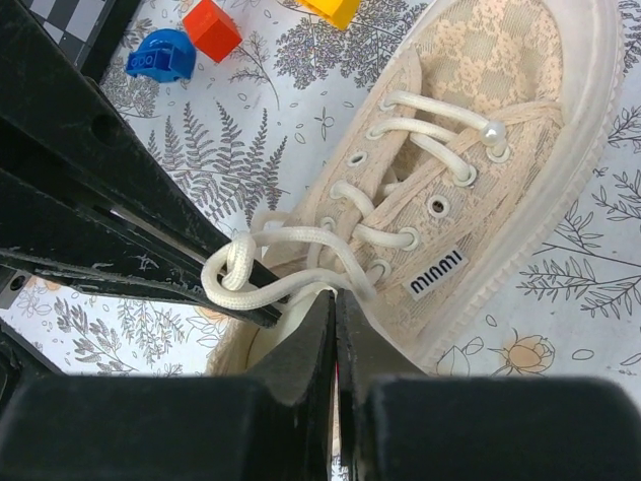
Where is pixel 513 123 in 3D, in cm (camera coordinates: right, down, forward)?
(7.2, -4.4, 16.1)

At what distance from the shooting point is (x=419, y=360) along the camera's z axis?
0.177 meters

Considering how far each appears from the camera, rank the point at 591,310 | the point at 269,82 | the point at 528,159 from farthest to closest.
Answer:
the point at 269,82 > the point at 591,310 > the point at 528,159

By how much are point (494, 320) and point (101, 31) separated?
1.187ft

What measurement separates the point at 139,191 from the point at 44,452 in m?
0.100

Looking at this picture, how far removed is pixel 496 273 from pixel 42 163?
16.2 centimetres

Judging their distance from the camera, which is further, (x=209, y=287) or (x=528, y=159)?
(x=528, y=159)

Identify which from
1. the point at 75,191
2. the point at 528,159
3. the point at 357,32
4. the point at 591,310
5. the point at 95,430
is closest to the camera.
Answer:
the point at 95,430

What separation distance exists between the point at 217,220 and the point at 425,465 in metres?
0.274

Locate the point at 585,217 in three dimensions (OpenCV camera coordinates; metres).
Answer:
(0.118, -0.010, 0.189)

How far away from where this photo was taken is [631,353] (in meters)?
0.173

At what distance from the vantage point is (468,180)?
15.9cm

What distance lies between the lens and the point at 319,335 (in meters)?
0.102

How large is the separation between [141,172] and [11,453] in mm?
101

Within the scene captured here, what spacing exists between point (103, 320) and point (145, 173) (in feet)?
0.815

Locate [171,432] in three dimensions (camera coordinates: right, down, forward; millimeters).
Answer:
(-11, 14, 31)

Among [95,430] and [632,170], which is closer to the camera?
[95,430]

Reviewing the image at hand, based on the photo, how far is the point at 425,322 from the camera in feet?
0.543

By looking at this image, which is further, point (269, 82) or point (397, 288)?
point (269, 82)

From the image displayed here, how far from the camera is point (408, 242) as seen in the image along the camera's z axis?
6.30 inches

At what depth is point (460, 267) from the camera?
0.159 meters

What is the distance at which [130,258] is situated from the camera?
4.88 inches

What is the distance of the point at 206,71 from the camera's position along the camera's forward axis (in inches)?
12.61
